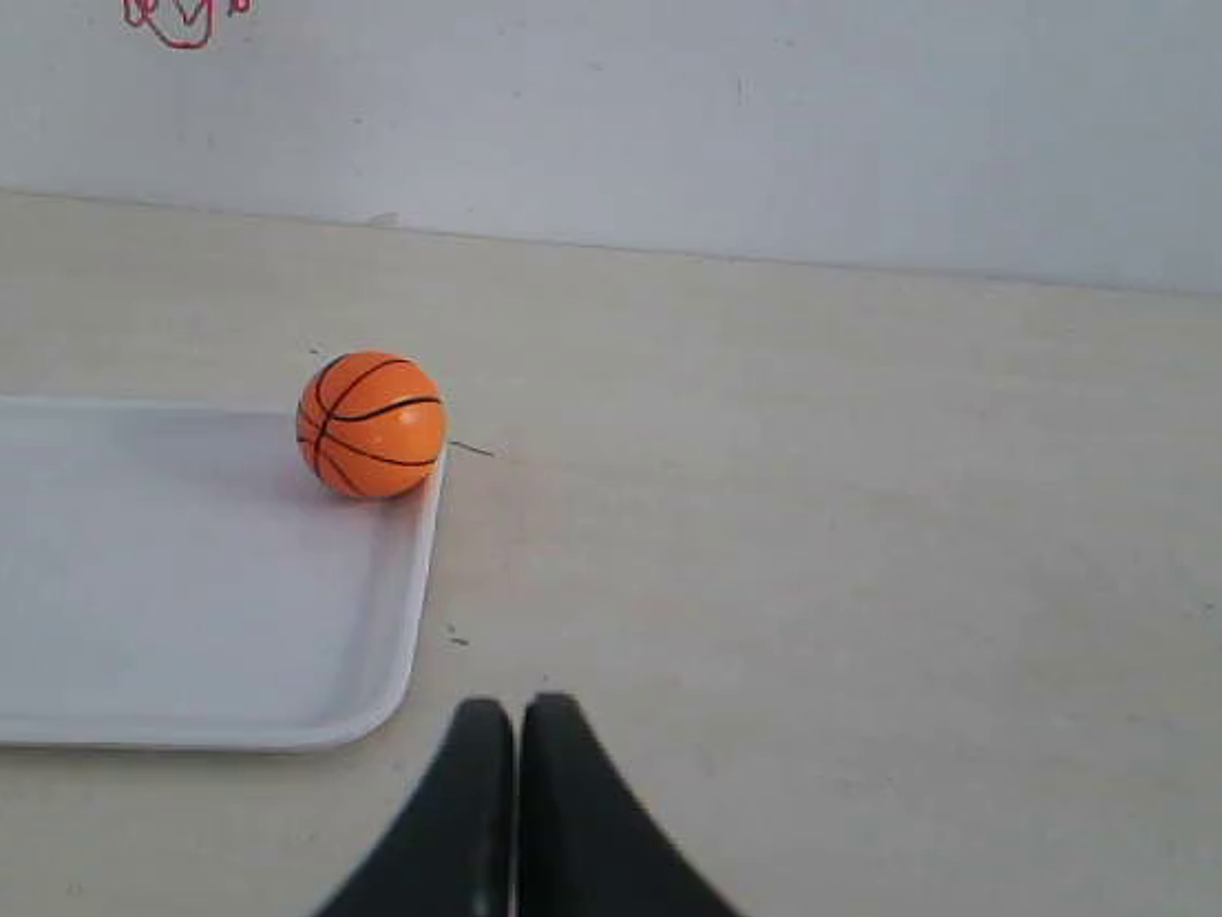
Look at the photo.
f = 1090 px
Give me the width of the orange ball seen at x=372, y=425, please. (Unit: m)

0.059

How far from the camera would you say the white tray seen at x=82, y=599 is? (Unit: m)

0.400

